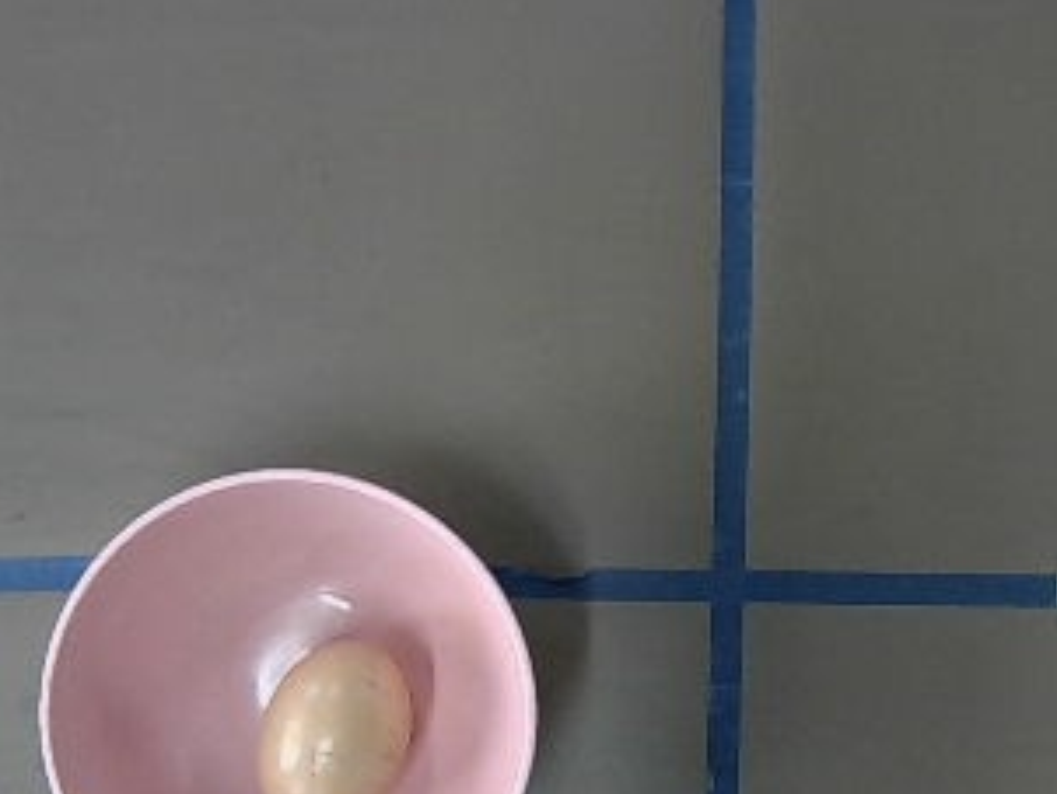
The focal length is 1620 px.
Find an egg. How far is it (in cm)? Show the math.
Position in the image: (341, 715)
Edge pixels: (260, 738), (411, 738)
Span in the image = 411 − 260 = 151 px
True span ≈ 4.4 cm
Distance from the camera = focal length × true span / span in the image = 1620 × 4.4 / 151 = 47.2 cm
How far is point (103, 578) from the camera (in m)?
0.44
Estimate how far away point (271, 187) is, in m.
0.49
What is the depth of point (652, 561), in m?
0.49
